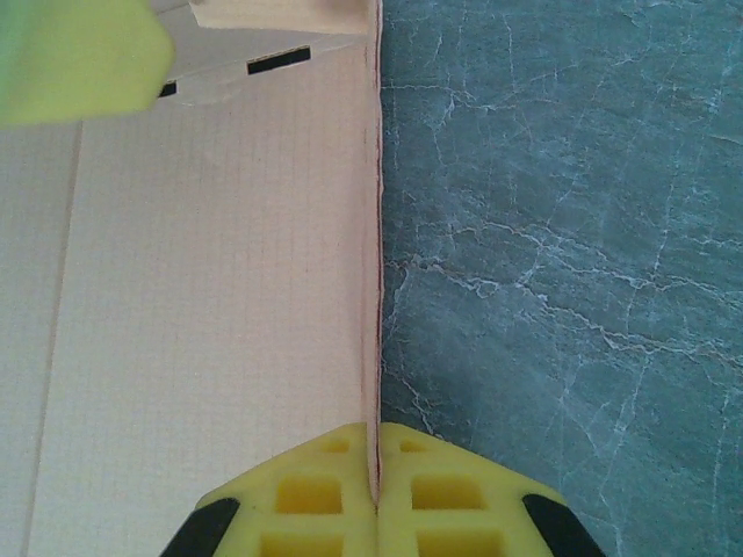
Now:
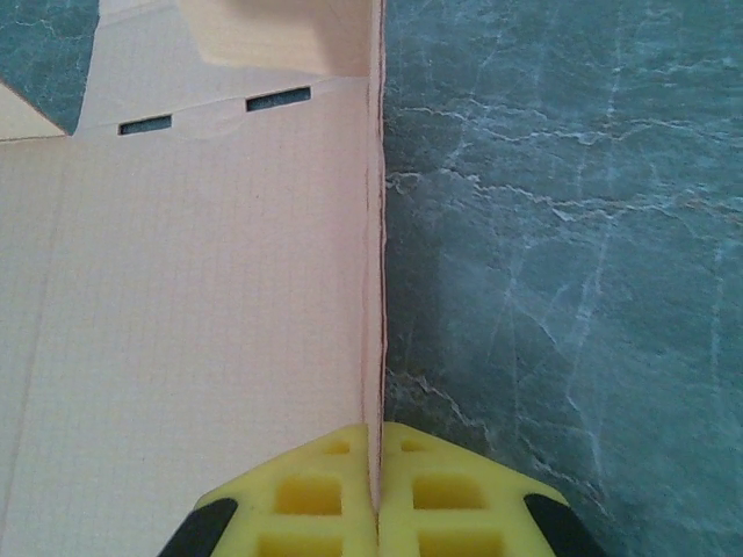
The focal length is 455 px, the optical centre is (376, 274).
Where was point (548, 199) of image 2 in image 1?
[601, 327]
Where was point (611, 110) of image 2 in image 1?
[657, 264]
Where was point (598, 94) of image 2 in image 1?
[648, 248]
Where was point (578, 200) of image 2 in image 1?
[625, 333]
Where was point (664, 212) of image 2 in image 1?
[689, 357]
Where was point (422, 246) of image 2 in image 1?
[493, 347]
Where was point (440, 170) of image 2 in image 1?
[515, 284]
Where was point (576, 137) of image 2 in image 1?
[628, 280]
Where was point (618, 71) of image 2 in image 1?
[665, 232]
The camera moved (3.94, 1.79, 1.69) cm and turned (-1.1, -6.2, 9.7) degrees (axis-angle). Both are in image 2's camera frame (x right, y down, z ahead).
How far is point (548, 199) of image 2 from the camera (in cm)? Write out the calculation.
In image 1: (601, 327)
Lens distortion: small
Corrected for the turn = (601, 327) rotated by (1.1, 6.2, -9.7) degrees = (671, 276)
Parallax in x = 671 − 548 = 123 px
Pixels from centre = 671 − 376 = 295 px
Depth = (focal length × move right − pixels from centre × move ahead) ÷ parallax = (455 × 3.94 − 295 × 1.69) ÷ 123 = (1792.7 − 498.55) ÷ 123 = 1294.15 ÷ 123 = 10.5 cm
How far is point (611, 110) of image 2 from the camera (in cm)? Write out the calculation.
In image 1: (657, 264)
Lens distortion: small
Corrected for the turn = (657, 264) rotated by (1.1, 6.2, -9.7) degrees = (723, 199)
Parallax in x = 723 − 611 = 112 px
Pixels from centre = 723 − 376 = 347 px
Depth = (focal length × move right − pixels from centre × move ahead) ÷ parallax = (455 × 3.94 − 347 × 1.69) ÷ 112 = (1792.7 − 586.43) ÷ 112 = 1206.27 ÷ 112 = 10.8 cm
